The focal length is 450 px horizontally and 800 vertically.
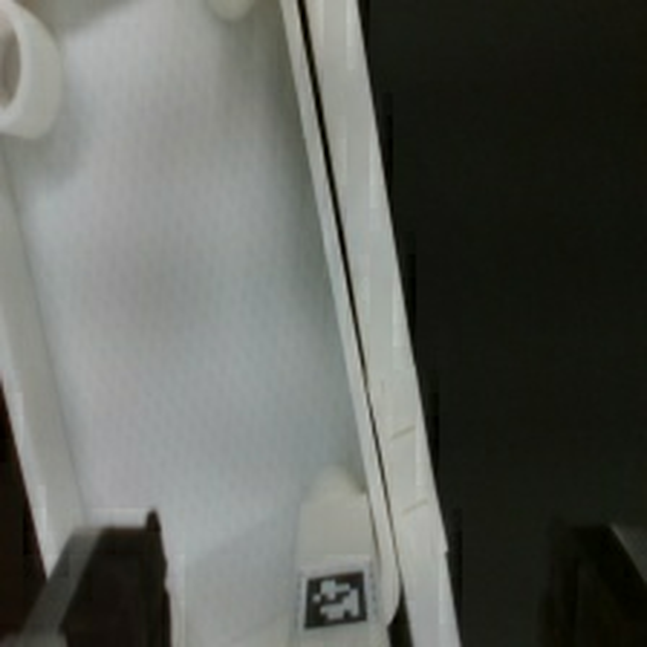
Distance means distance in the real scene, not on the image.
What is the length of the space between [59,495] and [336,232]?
14.8 centimetres

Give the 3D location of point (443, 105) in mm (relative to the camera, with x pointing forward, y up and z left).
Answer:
(219, 57, -55)

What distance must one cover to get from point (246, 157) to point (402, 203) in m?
0.08

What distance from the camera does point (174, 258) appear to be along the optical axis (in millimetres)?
222

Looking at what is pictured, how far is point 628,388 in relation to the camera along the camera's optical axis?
0.754ft

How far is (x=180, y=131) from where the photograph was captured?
21.7 centimetres

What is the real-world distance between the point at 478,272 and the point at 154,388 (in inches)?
6.44

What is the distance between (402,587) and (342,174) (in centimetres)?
11.0

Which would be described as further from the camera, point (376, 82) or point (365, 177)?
point (376, 82)

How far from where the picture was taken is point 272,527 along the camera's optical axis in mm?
233

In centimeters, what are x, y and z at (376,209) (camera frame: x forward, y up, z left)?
(19.6, 2.6, -2.1)

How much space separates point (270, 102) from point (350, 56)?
4.5 cm

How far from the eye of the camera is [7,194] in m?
0.22

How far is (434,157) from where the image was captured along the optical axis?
221mm

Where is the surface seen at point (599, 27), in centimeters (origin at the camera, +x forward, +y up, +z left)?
(21.6, 7.8, -12.8)

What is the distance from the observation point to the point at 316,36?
0.19 m

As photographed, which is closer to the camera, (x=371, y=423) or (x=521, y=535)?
(x=371, y=423)

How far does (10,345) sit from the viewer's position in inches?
8.02

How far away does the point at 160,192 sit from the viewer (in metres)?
0.22

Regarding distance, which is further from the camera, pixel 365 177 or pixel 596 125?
pixel 596 125

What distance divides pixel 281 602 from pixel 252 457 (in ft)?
0.15
